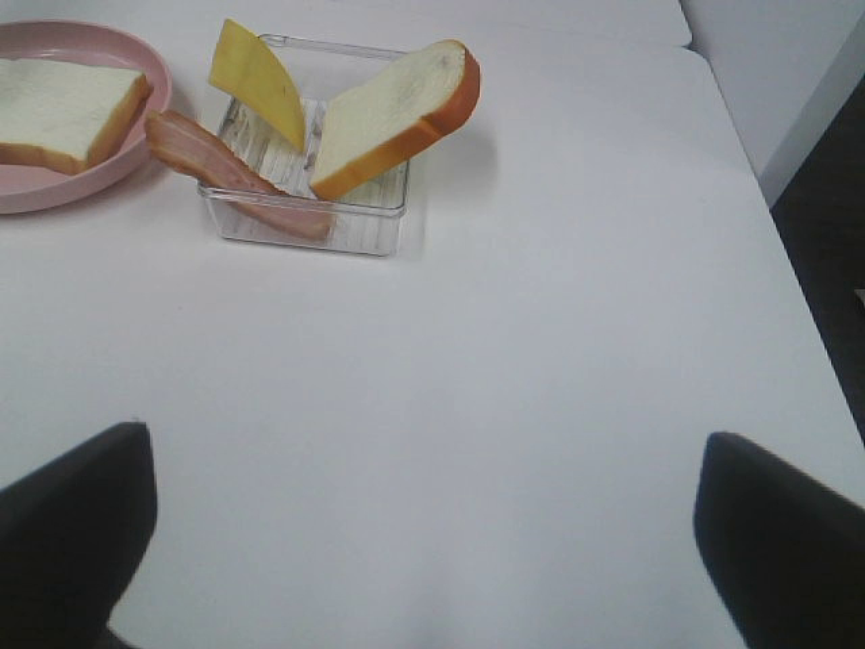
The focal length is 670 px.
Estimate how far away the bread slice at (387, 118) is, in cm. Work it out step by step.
True span ≈ 13.0 cm
Edge pixels: (316, 162), (477, 63)
Span in the image = √((477 - 316)² + (162 - 63)²) = 189 px
Distance = focal length · true span / span in the image = 670 · 13.0 / 189 = 46.1 cm
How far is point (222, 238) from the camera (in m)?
0.458
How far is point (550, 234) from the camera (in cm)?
48.7
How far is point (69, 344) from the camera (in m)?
0.397
